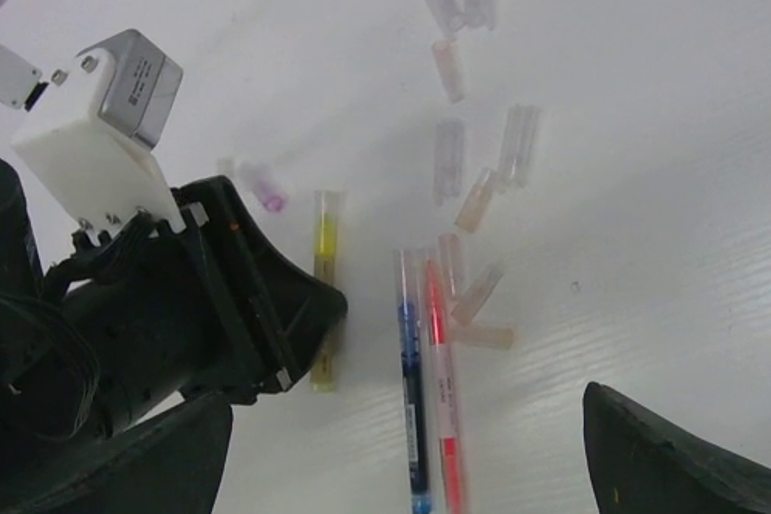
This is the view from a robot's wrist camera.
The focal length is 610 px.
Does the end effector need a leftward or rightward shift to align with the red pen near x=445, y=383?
Pretty sure it's right.

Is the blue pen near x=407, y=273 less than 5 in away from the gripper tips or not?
No.

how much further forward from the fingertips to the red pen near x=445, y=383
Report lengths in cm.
9.7 cm in the pointing direction.

